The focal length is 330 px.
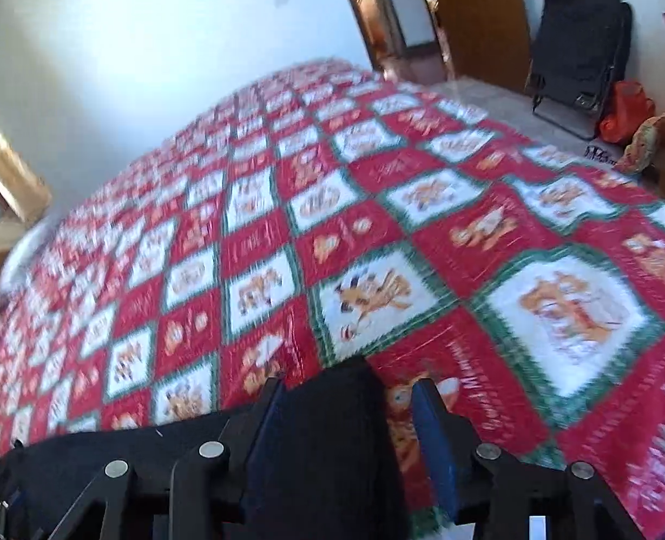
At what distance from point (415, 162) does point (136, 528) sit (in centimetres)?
40.4

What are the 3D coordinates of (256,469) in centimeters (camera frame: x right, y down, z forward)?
(-2.0, 4.9, 7.1)

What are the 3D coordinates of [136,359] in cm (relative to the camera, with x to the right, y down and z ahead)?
(-23.3, 10.0, 33.4)

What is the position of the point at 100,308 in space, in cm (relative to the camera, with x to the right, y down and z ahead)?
(-39.2, 5.6, 46.1)

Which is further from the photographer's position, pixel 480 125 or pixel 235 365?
pixel 480 125

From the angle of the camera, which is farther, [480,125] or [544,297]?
[480,125]

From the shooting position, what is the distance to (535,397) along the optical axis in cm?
11.7

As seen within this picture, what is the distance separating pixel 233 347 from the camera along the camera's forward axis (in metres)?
0.28

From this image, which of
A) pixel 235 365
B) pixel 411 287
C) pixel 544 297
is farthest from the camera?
pixel 235 365

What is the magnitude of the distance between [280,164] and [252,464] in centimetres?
51.9

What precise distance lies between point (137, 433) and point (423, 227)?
31.5 cm

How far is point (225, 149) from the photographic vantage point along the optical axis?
733mm

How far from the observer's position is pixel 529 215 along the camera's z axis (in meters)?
0.21

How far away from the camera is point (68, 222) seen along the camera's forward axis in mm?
1188

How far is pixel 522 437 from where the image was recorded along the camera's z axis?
0.11 m

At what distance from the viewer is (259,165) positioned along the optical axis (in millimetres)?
570

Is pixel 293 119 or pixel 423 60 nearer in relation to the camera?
pixel 293 119

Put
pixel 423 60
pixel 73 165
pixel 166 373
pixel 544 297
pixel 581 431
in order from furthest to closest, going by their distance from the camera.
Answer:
pixel 423 60 → pixel 73 165 → pixel 166 373 → pixel 544 297 → pixel 581 431

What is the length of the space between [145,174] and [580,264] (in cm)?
116.1

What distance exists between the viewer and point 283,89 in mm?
923

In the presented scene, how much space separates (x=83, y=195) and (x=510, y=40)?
328.5 cm

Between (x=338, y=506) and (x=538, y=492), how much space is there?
86 millimetres

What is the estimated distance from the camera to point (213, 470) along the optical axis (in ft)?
0.21
